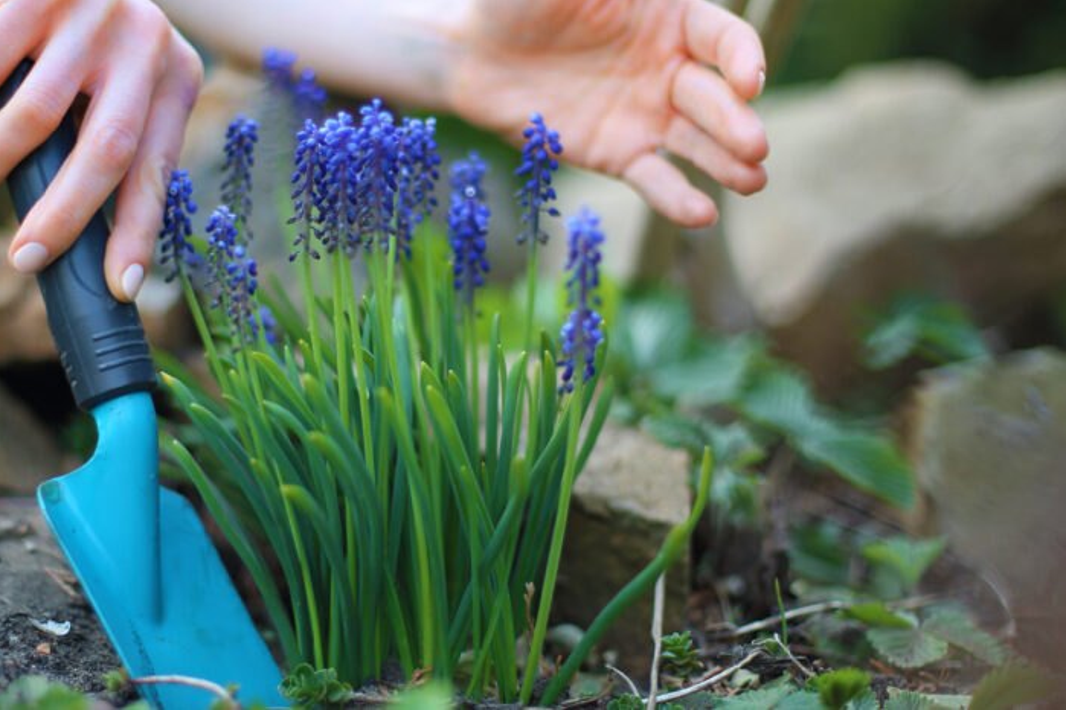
The true length of the green stem at pixel 554,547, not its pixel size, is 8.8 cm.
